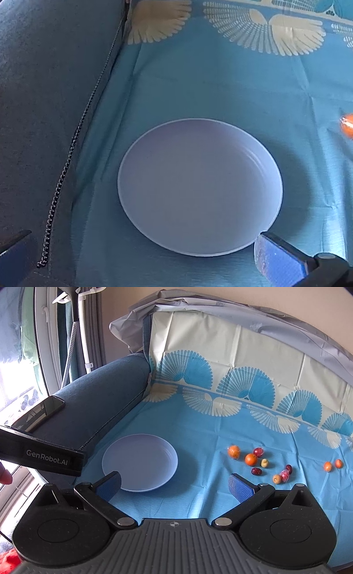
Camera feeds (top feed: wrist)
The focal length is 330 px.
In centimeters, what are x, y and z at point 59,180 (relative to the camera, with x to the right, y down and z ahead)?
(-13.3, 4.1, 36.1)

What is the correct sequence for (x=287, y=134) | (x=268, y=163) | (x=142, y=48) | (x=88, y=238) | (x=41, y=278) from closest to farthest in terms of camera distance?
(x=41, y=278) → (x=88, y=238) → (x=268, y=163) → (x=287, y=134) → (x=142, y=48)

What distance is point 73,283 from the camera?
30.6 centimetres

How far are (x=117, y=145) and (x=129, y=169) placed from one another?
6.2cm

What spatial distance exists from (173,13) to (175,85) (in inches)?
8.95

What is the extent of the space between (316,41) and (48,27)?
1.746 feet

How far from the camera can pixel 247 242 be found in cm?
34.9

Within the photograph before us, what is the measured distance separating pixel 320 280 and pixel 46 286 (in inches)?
10.34

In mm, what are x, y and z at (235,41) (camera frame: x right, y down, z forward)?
(120, -203, 634)

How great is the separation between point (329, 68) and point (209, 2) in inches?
11.49

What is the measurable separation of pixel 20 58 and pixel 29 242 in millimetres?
288

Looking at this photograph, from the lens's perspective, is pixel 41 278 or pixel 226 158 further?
pixel 226 158

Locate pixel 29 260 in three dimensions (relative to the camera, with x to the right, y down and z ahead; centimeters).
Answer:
(-5.8, 4.7, 11.7)

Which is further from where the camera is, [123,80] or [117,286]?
[123,80]

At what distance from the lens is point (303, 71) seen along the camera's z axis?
58.1cm

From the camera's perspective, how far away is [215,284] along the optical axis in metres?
0.337

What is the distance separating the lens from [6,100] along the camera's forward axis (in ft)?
0.992

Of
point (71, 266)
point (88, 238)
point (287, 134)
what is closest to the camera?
point (71, 266)

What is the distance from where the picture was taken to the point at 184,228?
0.371 m

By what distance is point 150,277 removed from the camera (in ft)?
1.110

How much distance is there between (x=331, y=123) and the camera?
499mm

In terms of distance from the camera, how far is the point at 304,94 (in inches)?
21.33

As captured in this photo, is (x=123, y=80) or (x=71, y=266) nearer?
(x=71, y=266)
